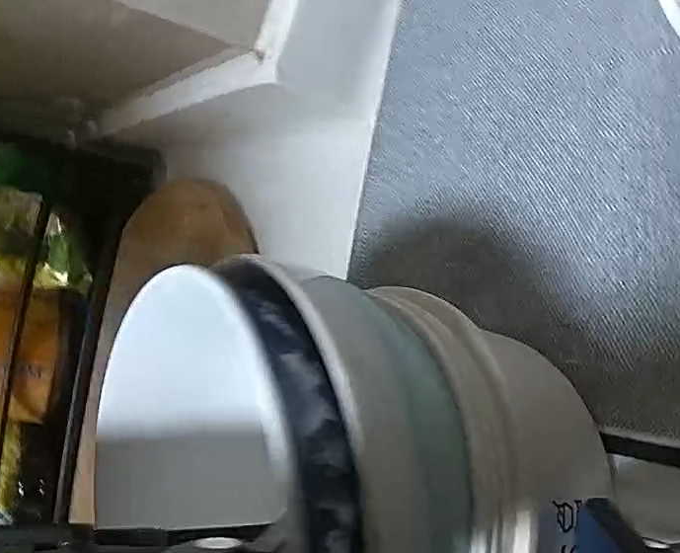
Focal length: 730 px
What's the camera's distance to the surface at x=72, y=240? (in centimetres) Roughly 55.7 cm
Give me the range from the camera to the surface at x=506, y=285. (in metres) Roughly 0.222 m
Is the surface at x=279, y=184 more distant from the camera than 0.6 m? No
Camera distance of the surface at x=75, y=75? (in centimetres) Roughly 44.4 cm
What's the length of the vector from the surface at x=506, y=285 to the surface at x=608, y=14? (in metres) Roughly 0.091 m
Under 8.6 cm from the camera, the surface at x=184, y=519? No
